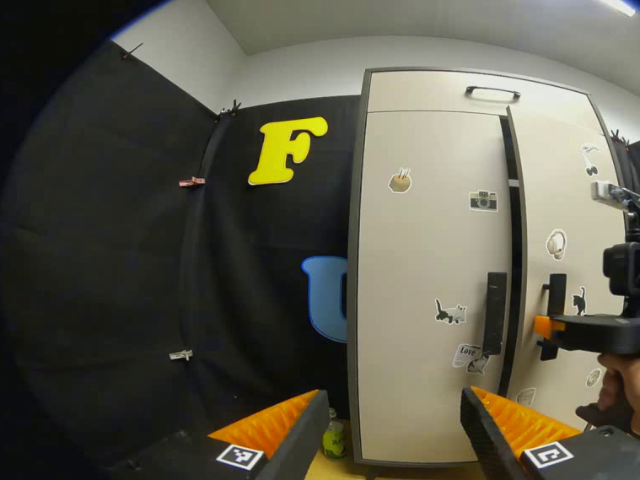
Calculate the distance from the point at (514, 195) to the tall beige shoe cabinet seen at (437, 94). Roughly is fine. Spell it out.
Twenty-eight centimetres
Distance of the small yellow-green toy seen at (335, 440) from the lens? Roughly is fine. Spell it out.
Fifty-one centimetres
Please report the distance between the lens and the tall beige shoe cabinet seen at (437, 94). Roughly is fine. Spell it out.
Forty-three centimetres
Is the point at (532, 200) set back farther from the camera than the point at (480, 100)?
No
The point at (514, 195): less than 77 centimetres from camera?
Yes
